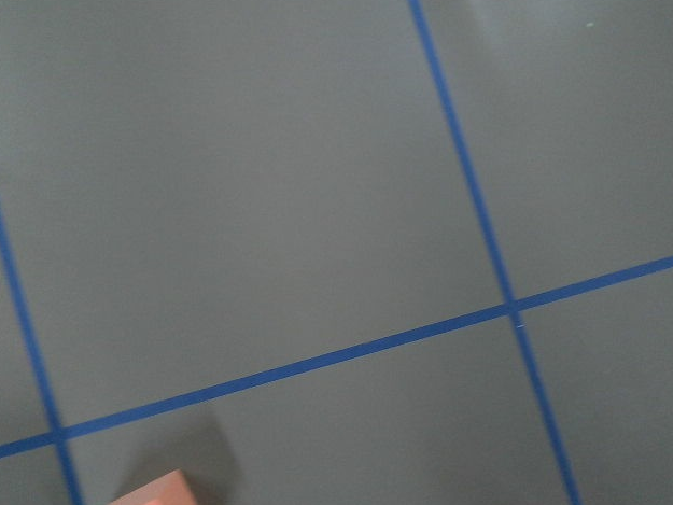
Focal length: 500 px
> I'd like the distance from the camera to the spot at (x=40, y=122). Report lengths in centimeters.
42.7
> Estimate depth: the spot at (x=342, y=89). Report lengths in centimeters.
44.5
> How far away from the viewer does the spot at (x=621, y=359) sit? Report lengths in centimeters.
44.6
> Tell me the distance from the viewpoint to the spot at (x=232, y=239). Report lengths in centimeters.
43.1
